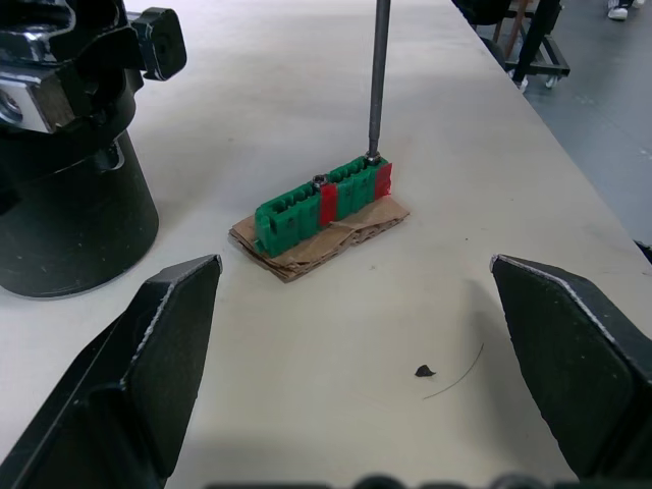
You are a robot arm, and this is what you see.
Give me the range from the camera to the surface at (533, 293). The distance from the camera to the surface at (533, 293) is 8cm.
For this image, determine the depth of the surface at (176, 300). The depth at the surface at (176, 300) is 8cm.
what depth is the surface at (622, 331) at Relative to the camera, the surface at (622, 331) sits at a depth of 6cm.
For this photo, is the surface at (163, 29) or the surface at (334, 299) closer to the camera? Of the surface at (163, 29) and the surface at (334, 299), the lower depth value goes to the surface at (163, 29).
Along the viewing direction, how far away is the surface at (611, 280)? Looking through the camera, the surface at (611, 280) is about 11cm away.
